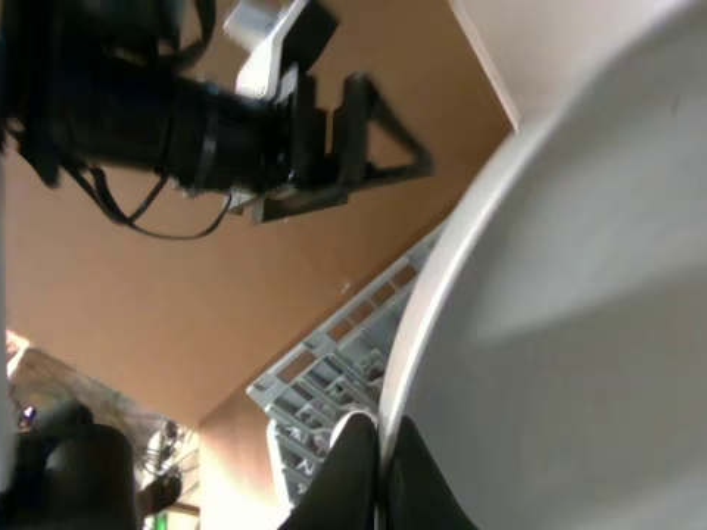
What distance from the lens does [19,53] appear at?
22.5 cm

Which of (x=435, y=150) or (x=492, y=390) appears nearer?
(x=492, y=390)

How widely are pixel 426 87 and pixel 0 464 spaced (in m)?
0.713

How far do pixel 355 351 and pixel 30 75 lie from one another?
0.551 m

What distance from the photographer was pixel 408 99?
2.514ft

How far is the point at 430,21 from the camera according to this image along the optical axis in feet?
2.390

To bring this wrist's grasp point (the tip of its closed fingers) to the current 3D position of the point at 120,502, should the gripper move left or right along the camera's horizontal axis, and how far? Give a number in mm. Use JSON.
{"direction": "left", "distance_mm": 138}

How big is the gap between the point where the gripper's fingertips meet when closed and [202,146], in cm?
20.9

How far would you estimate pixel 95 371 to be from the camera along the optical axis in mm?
779

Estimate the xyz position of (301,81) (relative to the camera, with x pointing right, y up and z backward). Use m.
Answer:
(-0.028, 0.101, -0.264)

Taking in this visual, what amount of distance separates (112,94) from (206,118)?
45mm

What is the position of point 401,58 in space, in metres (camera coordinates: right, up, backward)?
(0.075, 0.322, -0.737)

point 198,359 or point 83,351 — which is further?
point 198,359

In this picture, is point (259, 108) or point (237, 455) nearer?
point (259, 108)

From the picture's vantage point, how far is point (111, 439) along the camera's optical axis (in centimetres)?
31.8

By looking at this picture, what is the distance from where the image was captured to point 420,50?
0.742 m

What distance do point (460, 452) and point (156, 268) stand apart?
71.3 cm

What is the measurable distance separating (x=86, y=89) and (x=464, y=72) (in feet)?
2.210

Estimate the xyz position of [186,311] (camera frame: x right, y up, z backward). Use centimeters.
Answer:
(-26.9, -7.5, -78.8)

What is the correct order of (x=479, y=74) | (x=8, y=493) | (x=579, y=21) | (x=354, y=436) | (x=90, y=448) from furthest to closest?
(x=479, y=74)
(x=579, y=21)
(x=90, y=448)
(x=8, y=493)
(x=354, y=436)

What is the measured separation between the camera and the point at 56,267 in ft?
2.302

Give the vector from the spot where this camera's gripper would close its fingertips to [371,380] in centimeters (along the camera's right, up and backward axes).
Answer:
(2.2, -13.0, -58.7)

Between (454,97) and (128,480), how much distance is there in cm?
71.2

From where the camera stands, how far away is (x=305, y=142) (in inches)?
10.29

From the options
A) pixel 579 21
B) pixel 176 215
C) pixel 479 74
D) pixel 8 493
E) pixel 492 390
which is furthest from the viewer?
pixel 479 74

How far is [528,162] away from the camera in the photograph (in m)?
0.084

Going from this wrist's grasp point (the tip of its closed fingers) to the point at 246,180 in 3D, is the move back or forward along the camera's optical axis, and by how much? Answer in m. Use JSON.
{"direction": "forward", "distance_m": 0.186}
